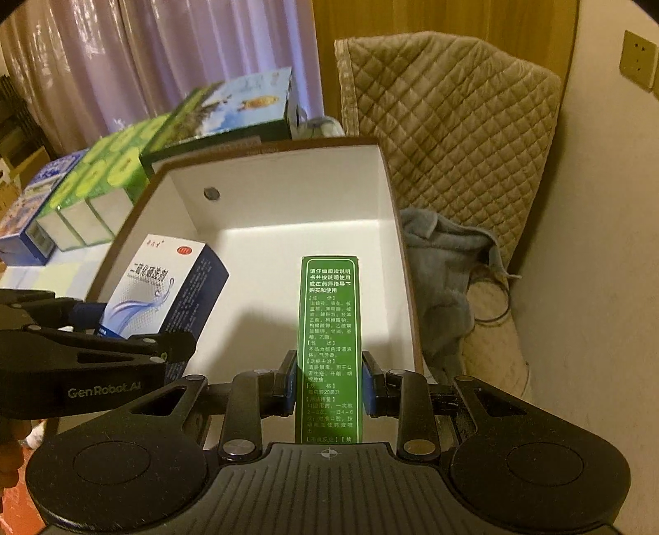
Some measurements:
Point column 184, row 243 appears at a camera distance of 194 millimeters.
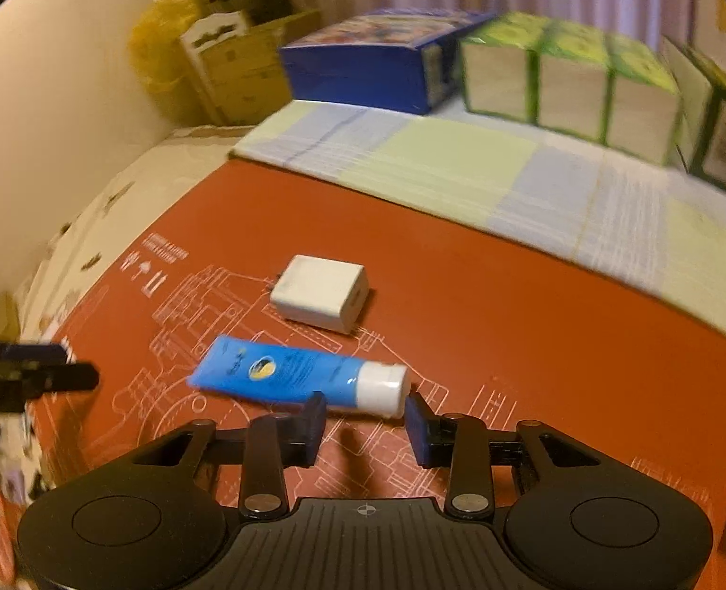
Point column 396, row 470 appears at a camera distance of 166 millimeters.
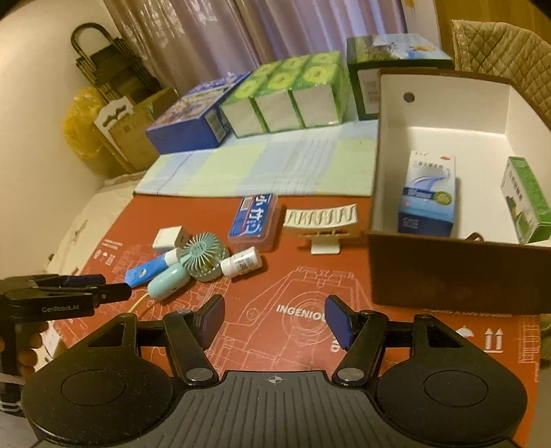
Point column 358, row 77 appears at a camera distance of 378 millimeters.
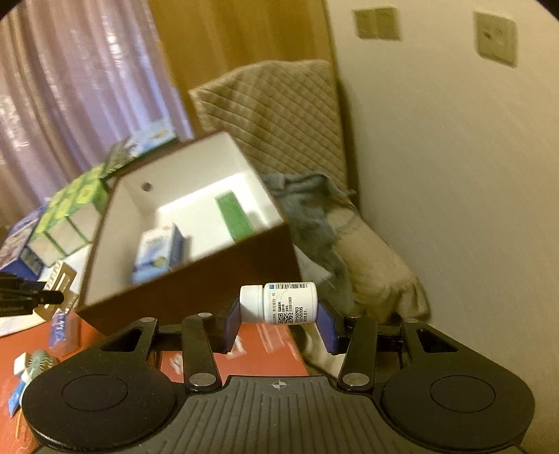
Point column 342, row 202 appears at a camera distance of 894 millimeters.
